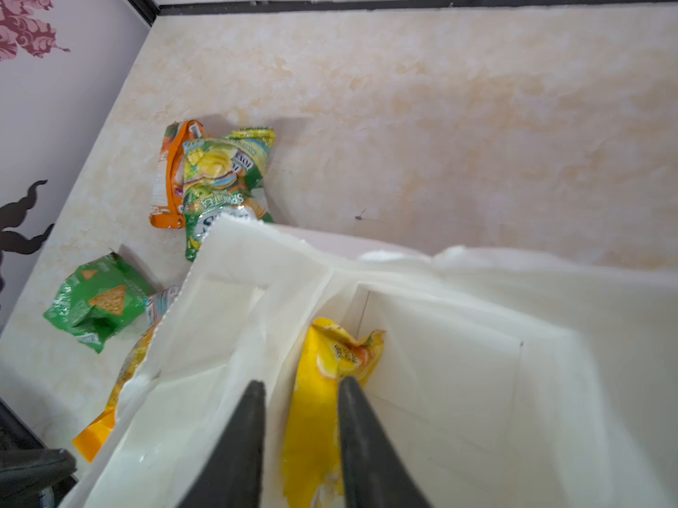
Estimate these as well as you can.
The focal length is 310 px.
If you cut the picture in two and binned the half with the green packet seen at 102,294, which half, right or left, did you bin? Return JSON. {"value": "left"}
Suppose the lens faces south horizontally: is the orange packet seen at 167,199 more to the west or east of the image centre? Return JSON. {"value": "east"}
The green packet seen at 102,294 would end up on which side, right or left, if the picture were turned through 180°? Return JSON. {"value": "right"}
